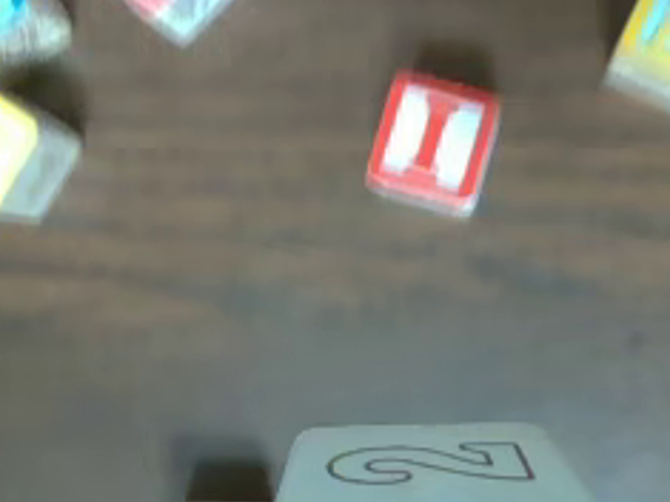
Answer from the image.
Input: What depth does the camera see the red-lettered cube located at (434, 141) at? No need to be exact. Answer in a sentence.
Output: From the viewpoint of this photo, the red-lettered cube located at (434, 141) is 25 cm away.
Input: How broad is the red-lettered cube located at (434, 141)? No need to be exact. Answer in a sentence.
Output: The estimated width of the red-lettered cube located at (434, 141) is 3 cm.
